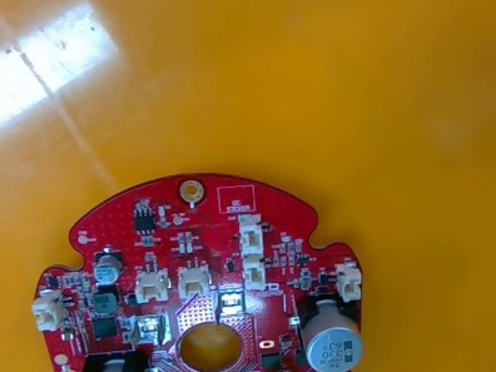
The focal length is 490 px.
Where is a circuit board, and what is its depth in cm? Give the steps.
Position in the image: (145, 271)
Edges: (33, 307), (360, 307)
Size in the image = 360 - 33 = 327 px
True size ≈ 8.7 cm
Depth = focal length * true size / size in the image = 490 * 8.7 / 327 = 13.0 cm
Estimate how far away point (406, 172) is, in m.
0.147
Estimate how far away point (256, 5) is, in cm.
13.0
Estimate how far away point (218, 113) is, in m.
0.136
